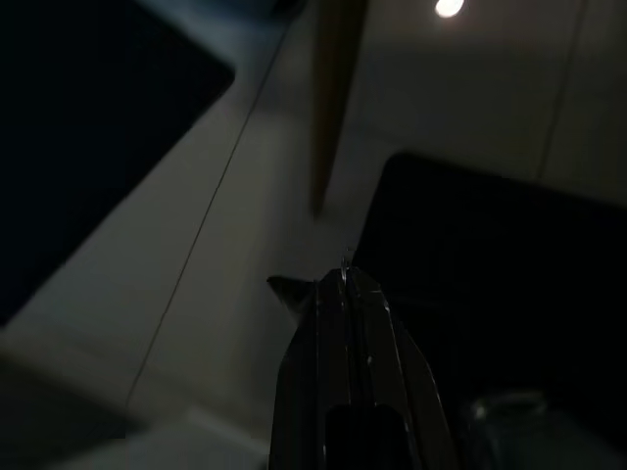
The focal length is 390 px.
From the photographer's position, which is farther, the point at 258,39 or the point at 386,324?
the point at 258,39

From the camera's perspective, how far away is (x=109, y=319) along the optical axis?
0.756 m

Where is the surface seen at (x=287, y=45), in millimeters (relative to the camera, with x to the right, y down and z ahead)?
(-55, -404, 834)

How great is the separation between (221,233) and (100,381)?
14.21 inches

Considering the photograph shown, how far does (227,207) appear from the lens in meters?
0.762

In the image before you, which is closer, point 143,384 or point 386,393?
point 386,393

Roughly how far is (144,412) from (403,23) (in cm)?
91.3

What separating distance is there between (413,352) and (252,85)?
83.0 centimetres

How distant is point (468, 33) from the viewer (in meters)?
0.799

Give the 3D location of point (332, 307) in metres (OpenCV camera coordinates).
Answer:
(0.004, 0.016, 0.088)

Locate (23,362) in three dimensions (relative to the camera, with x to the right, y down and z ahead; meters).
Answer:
(-0.574, 0.251, 0.771)

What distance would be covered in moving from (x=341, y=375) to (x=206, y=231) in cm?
71.7

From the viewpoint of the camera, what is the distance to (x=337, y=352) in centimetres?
7.6

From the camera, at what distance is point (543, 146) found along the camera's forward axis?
0.748 metres

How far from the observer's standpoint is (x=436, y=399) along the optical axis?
0.070 m

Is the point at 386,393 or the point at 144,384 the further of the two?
the point at 144,384

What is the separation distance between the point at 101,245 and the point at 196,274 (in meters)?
0.219

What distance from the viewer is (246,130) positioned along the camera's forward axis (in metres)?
0.798

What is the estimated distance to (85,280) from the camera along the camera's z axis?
781mm

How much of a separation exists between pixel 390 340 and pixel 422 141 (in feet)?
2.432

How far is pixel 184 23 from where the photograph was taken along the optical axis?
88.4cm
